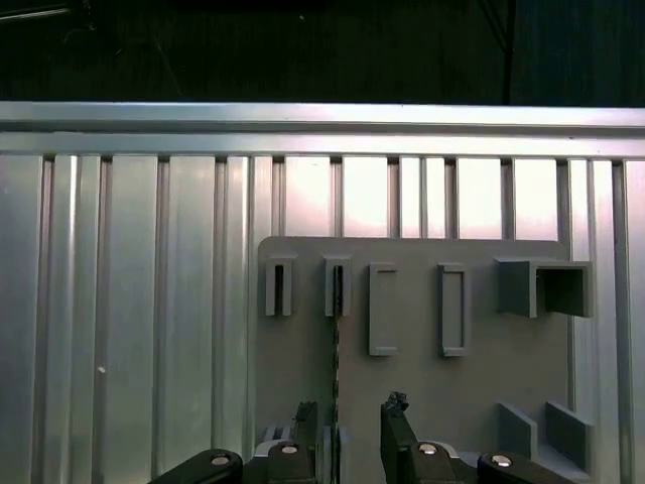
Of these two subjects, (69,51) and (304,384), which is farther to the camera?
(69,51)

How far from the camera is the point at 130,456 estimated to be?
0.26 m

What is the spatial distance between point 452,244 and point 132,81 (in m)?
1.12

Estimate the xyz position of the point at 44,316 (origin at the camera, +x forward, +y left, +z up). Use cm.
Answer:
(26.7, 18.7, -4.7)

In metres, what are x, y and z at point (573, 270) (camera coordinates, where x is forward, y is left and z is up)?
(0.238, -0.152, -0.014)

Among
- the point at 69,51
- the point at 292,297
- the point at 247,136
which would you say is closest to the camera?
the point at 292,297

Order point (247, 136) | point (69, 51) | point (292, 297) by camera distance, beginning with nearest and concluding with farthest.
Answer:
point (292, 297)
point (247, 136)
point (69, 51)

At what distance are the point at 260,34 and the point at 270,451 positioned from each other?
119.1 cm

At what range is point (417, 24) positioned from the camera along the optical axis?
3.650ft

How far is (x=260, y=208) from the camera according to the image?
27.3cm

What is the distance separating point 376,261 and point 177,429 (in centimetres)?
17.4

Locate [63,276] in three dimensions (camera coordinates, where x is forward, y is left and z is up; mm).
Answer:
(268, 174, -20)

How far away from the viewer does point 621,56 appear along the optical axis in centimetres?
114.4

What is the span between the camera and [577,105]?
1124 millimetres

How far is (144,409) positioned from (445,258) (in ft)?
0.74

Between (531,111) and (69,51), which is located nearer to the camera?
(531,111)

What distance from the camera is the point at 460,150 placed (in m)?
0.28

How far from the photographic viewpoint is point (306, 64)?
3.604 ft

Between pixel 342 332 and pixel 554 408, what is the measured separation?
0.474 ft

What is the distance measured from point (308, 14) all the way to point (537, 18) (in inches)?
25.93

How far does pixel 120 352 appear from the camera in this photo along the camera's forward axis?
0.876 feet

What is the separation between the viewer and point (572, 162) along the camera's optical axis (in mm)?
278

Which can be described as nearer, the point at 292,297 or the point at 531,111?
the point at 292,297
